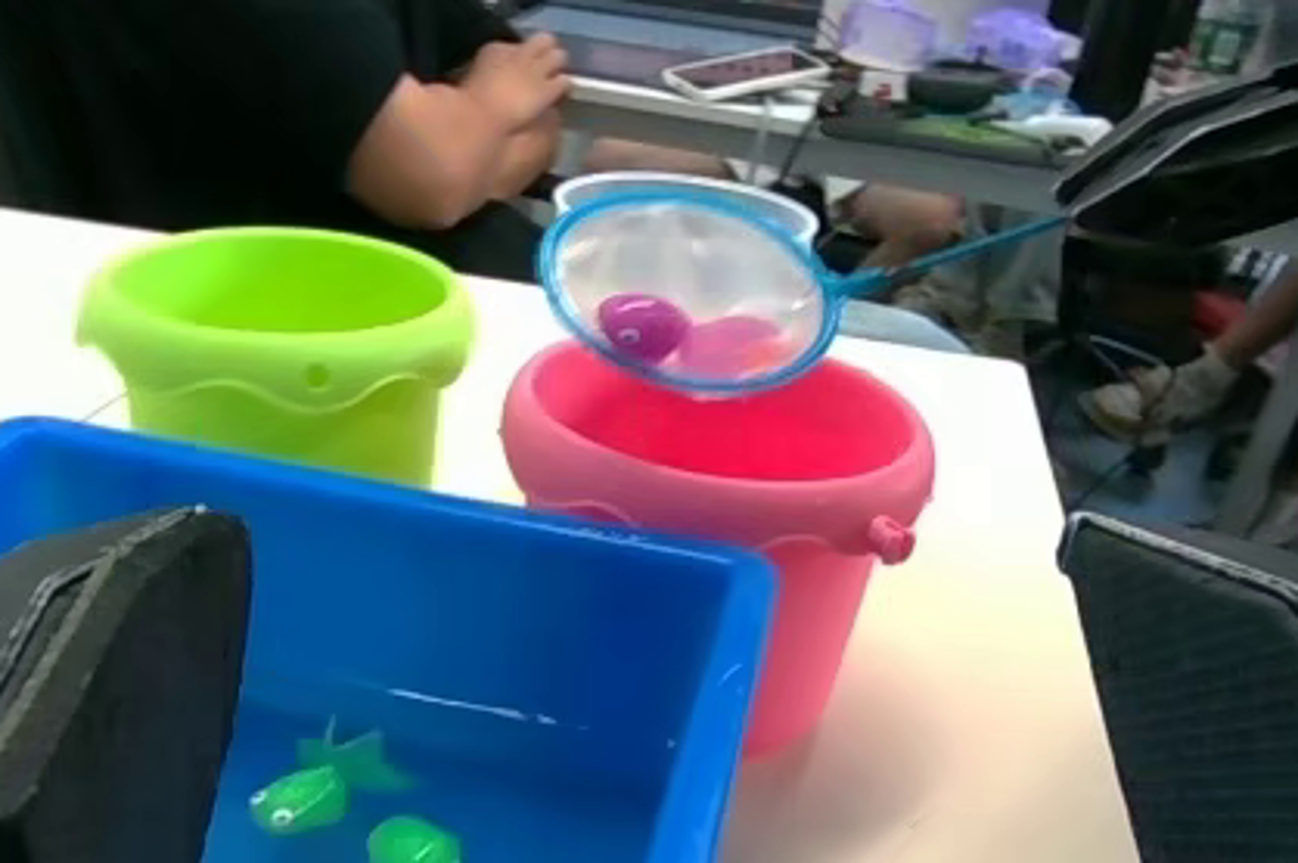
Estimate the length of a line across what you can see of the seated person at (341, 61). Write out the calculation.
True span ≈ 42.6 cm
Edge pixels: (56, 25), (562, 89)
Span in pixels = √((562 − 56)² + (89 − 25)²) = 510 px
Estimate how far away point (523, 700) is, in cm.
28.8
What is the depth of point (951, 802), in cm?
34.5
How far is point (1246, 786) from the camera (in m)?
0.07
